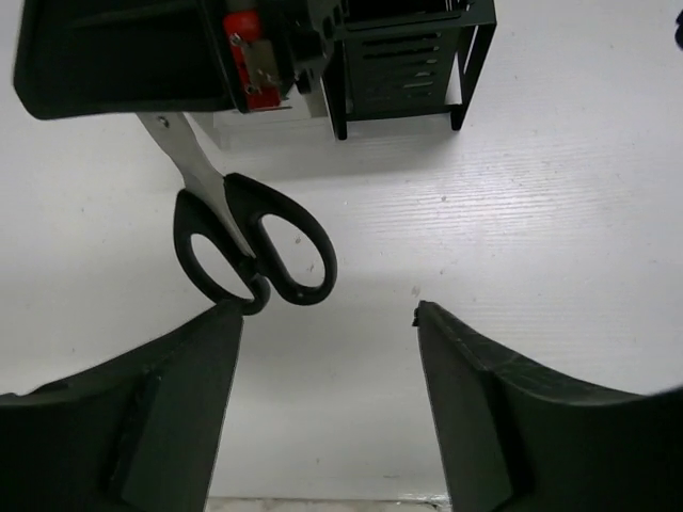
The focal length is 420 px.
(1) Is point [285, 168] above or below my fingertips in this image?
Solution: above
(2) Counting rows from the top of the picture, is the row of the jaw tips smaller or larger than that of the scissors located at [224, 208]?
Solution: larger
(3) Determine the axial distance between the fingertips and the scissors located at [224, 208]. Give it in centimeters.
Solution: around 3.1 centimeters
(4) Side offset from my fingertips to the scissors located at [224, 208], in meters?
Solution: left: 0.038 meters
